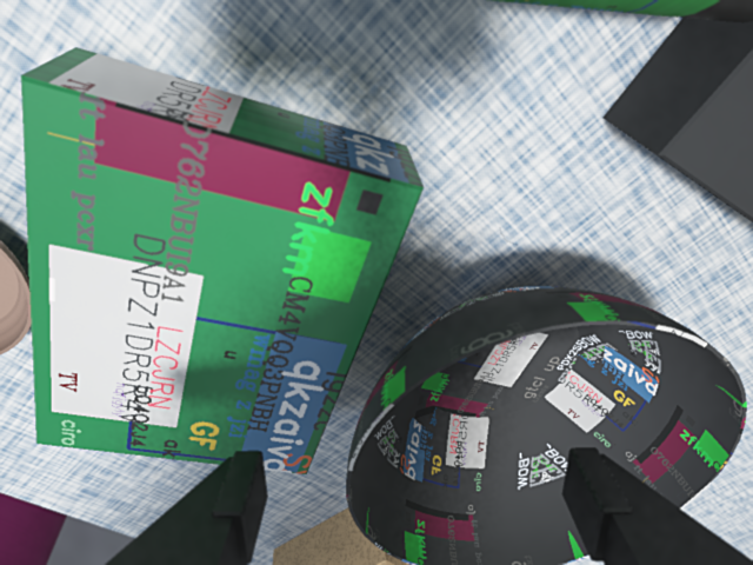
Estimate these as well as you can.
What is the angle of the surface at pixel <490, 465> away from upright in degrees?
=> 36 deg
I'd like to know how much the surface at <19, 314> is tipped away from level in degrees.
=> 46 deg
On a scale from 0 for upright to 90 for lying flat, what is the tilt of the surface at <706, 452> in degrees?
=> 9 deg
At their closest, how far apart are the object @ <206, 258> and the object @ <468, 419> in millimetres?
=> 9 millimeters
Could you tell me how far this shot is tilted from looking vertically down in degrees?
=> 35 deg
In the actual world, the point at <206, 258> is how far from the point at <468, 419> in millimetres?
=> 137 millimeters
